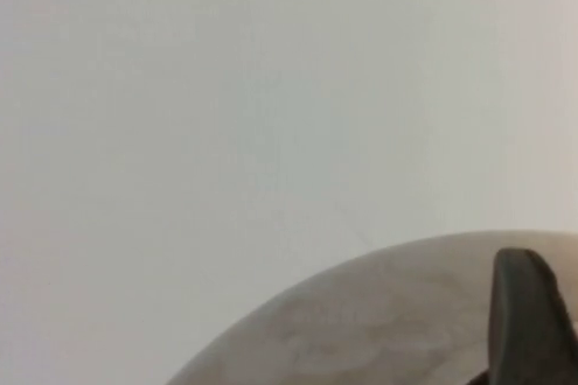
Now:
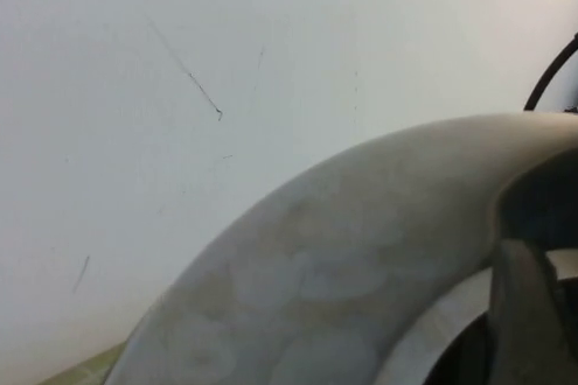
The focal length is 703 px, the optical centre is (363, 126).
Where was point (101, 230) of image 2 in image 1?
out of view
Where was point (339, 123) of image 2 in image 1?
hidden
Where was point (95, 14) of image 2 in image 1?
[310, 215]
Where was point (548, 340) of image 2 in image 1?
on the gripper
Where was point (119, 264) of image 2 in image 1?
out of view
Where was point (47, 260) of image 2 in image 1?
out of view
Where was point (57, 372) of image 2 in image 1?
out of view
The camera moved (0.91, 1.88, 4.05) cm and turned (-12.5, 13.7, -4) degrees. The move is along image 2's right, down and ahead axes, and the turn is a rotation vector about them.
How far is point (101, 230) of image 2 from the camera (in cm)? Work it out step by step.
Match in image 1: out of view, so can't triangulate
Depth ≈ 52.9 cm
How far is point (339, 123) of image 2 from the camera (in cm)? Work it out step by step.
Match in image 1: hidden, so can't triangulate
Depth ≈ 71.2 cm
